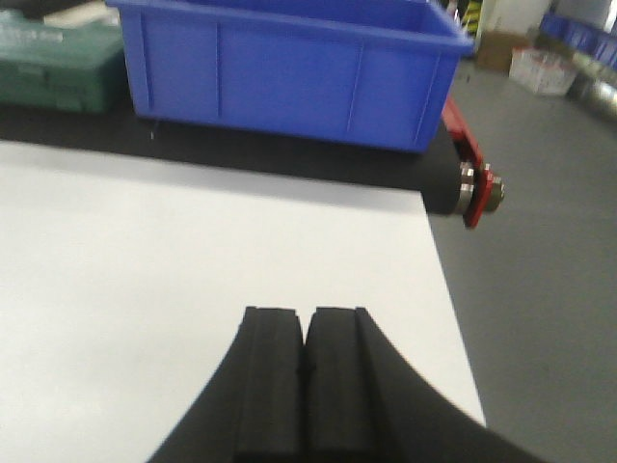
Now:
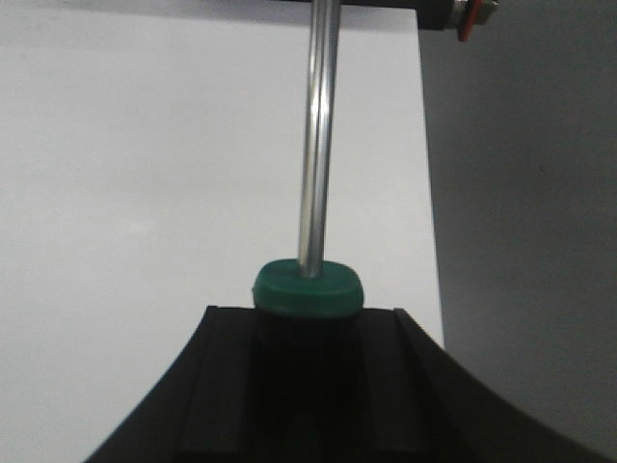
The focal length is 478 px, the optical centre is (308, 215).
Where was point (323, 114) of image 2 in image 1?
moved
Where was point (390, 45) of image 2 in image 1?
[399, 221]
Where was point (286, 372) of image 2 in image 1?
moved
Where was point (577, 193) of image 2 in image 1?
[588, 396]
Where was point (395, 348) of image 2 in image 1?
on the gripper
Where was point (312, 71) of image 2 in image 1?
moved
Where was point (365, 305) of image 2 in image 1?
out of view
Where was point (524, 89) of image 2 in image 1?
[510, 280]
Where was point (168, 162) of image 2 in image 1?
[122, 350]
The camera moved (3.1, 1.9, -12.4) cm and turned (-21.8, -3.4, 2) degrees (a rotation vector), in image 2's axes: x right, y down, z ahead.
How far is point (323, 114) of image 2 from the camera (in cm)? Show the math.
Same point in image 1: it moved, so can't triangulate
Depth by eye ≈ 10.8 cm
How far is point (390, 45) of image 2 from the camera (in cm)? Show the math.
Same point in image 1: (399, 221)
Lens distortion: small
Corrected for the turn = (399, 221) rotated by (21.8, 3.4, -2) degrees = (434, 25)
Shift in x = 434 − 390 = 44 px
Pixels from centre = 434 − 308 = 126 px
Depth = (focal length × move right − pixels from centre × move ahead) / shift = (478 × 3.1 − 126 × (-12.4)) / 44 = (1481.8 − (-1562.4)) / 44 = 3044.2 / 44 = 69.2 cm
